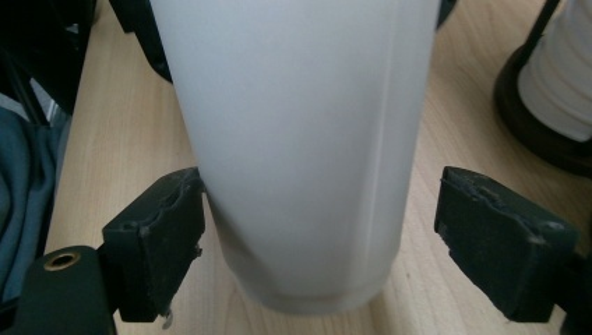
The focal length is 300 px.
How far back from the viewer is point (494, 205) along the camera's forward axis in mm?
72

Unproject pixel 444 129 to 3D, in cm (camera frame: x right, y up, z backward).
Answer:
(9.7, 2.5, -19.5)

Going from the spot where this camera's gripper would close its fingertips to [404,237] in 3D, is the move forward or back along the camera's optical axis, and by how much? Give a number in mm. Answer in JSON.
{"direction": "forward", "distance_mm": 57}

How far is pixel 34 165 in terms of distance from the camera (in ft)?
0.756

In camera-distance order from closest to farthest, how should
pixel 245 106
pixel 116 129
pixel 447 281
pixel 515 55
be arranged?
pixel 245 106 < pixel 447 281 < pixel 515 55 < pixel 116 129

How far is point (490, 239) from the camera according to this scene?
73 mm

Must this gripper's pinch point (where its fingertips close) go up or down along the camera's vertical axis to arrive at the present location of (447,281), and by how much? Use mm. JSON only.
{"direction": "down", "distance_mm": 50}

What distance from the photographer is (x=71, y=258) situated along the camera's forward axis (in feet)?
0.206

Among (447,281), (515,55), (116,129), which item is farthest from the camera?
(116,129)

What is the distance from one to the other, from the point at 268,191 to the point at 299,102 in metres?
0.022

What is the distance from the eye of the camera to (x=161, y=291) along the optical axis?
0.069 meters

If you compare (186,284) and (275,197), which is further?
(186,284)

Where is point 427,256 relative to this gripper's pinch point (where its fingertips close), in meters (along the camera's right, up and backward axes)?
(0.063, -0.039, -0.051)

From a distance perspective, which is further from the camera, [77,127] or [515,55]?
[77,127]

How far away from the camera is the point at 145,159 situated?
22.1 centimetres

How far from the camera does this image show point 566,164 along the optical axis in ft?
0.538

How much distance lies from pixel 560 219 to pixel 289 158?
2.34 inches

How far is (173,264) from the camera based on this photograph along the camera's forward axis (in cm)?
7.4

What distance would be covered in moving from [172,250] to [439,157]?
0.167m

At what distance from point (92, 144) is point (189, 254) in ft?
0.677

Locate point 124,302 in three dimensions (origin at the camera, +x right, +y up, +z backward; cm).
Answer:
(-3.7, -3.0, -6.6)

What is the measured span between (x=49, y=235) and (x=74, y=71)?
9.26 inches

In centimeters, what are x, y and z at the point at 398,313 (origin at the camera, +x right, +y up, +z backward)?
(5.3, -7.4, -15.3)

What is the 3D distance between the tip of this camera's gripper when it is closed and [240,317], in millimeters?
97

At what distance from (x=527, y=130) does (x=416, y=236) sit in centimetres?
9.0

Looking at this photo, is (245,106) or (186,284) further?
(186,284)

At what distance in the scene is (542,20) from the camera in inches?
6.36
